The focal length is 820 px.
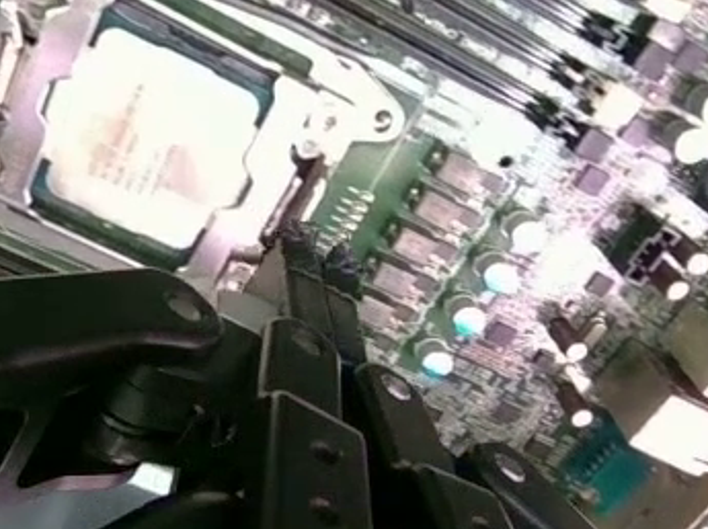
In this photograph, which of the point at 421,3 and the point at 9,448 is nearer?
the point at 9,448

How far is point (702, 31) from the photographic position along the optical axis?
0.199 metres

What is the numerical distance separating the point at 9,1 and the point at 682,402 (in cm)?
18.2

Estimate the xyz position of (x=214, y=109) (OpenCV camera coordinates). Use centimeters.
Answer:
(-3.2, -3.5, 18.6)

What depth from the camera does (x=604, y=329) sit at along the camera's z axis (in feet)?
0.742

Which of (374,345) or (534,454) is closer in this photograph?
(374,345)

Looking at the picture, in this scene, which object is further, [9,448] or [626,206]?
[626,206]

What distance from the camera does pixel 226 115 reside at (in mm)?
186

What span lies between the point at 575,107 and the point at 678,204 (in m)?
0.043

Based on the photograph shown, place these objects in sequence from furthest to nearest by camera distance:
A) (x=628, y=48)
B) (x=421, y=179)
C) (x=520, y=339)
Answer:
(x=520, y=339) > (x=421, y=179) > (x=628, y=48)

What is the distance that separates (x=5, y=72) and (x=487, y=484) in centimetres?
13.8

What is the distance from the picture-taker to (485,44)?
0.632 feet

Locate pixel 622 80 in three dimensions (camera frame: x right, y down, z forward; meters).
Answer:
(0.057, -0.039, 0.188)

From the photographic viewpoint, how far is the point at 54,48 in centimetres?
17.7

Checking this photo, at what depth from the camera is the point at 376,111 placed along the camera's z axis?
19.7 cm

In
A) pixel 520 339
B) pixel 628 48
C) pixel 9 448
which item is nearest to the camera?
pixel 9 448

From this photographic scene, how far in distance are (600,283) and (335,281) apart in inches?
3.74

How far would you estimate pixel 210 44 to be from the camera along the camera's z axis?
0.183m

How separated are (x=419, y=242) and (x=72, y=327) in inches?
4.92

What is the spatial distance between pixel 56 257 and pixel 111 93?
0.048m

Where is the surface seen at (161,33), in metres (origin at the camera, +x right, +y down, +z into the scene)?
(-0.042, -0.051, 0.179)

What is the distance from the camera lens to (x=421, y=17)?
0.618 feet

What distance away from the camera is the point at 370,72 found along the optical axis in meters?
0.193
